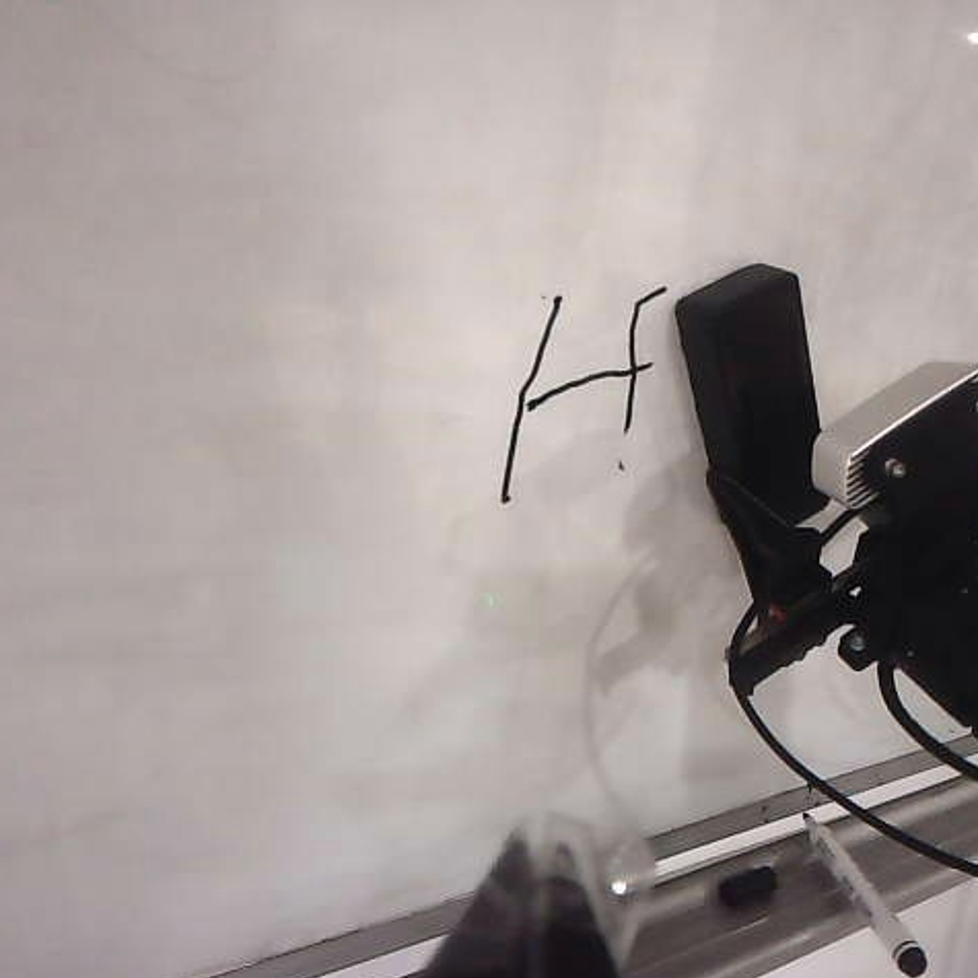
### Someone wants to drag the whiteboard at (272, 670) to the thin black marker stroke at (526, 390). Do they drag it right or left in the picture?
right

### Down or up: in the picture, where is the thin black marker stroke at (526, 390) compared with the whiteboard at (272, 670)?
up

